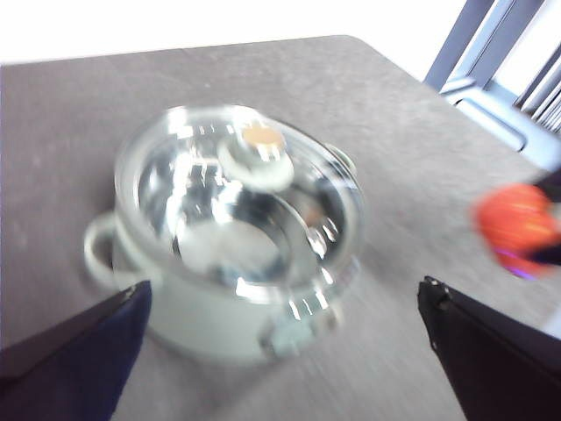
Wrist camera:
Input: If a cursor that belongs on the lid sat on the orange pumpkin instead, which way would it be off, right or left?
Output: Right
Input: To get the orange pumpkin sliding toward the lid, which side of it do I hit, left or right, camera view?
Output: Right
